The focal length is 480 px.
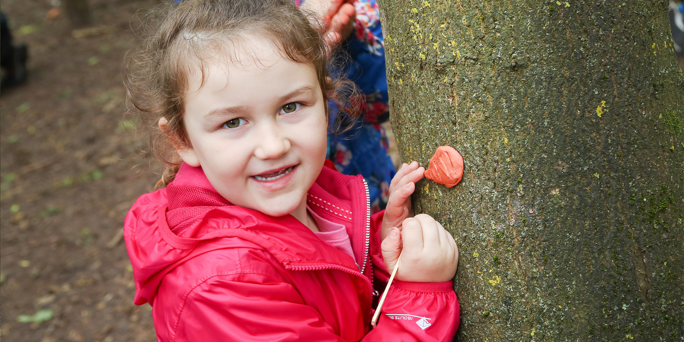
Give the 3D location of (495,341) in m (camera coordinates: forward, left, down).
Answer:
(1.52, -0.48, 0.53)

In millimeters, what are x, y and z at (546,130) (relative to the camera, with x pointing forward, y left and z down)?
(1329, -562, -112)

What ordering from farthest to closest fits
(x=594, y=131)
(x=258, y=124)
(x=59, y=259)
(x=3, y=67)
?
(x=3, y=67)
(x=59, y=259)
(x=258, y=124)
(x=594, y=131)

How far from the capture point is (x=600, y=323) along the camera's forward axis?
1356 mm

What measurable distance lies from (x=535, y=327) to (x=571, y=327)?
10 centimetres

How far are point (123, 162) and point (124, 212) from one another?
114cm

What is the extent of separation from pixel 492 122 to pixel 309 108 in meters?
0.60

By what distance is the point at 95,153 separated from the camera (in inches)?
250

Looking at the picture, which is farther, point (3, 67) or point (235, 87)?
point (3, 67)

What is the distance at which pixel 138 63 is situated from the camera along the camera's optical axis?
75.5 inches

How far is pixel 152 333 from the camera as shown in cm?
363

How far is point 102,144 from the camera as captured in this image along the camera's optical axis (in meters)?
6.53

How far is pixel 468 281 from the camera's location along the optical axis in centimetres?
156

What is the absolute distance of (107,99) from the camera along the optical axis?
759 cm

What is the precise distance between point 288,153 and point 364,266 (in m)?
0.59

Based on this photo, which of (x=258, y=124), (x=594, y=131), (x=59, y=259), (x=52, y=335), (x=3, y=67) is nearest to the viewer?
(x=594, y=131)

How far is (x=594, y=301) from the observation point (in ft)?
4.44

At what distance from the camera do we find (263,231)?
159 cm

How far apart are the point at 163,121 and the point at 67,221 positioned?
408 centimetres

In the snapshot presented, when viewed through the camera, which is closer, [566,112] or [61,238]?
[566,112]

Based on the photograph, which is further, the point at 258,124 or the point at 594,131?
the point at 258,124

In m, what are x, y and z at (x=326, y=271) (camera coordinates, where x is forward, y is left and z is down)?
(1.69, 0.06, 0.35)

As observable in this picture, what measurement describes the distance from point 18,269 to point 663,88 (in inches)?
197
